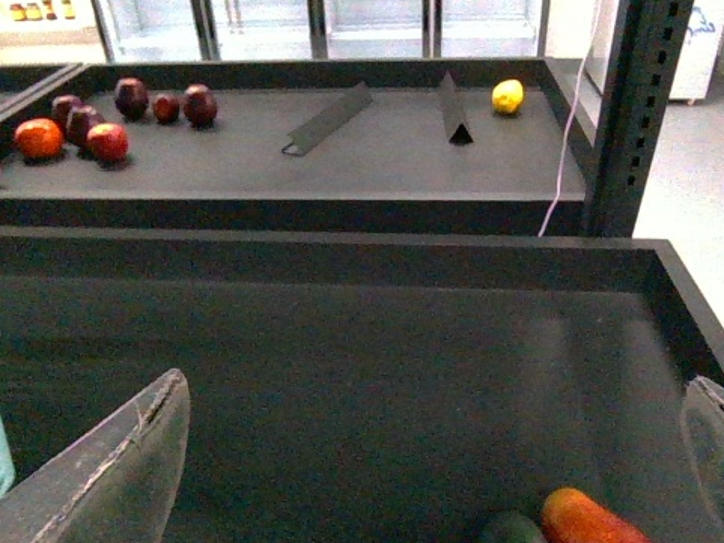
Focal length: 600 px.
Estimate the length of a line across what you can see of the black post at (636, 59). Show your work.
Actual size ~ 7.4 cm
Edges: (611, 53), (675, 70)
Size in pixels = sqrt((675 - 611)**2 + (70 - 53)**2) = 66 px
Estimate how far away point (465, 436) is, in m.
0.611
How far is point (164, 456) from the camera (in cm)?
8.9
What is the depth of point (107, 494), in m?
0.074
